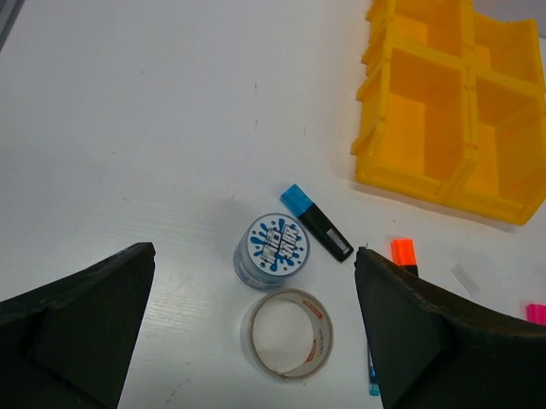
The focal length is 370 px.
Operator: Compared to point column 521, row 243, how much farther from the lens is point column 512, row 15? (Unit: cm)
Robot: approx. 14.3 centimeters
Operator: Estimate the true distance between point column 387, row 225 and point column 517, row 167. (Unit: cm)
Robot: approx. 20.9 centimeters
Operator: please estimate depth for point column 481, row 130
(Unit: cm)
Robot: approx. 56.0 centimeters
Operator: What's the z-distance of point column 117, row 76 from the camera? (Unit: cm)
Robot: approx. 44.6 centimeters
